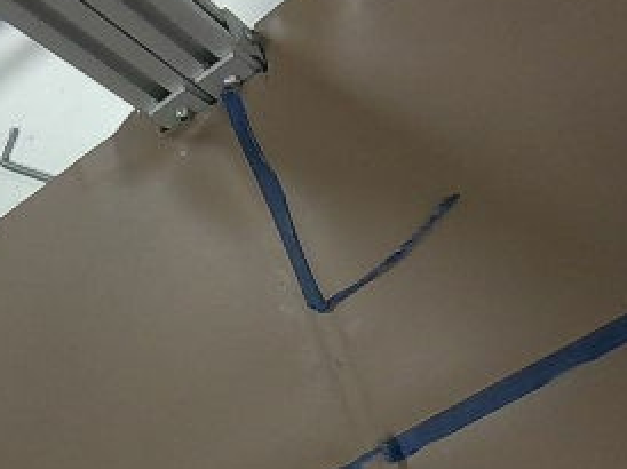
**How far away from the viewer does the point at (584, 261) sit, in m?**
approx. 0.433 m

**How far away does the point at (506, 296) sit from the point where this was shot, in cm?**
approx. 44.4 cm

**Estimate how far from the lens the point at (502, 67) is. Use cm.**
approx. 48.0 cm

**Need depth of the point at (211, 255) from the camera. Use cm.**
approx. 52.7 cm

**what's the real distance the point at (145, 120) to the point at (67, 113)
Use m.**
approx. 0.175 m

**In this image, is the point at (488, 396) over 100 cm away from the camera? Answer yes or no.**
no

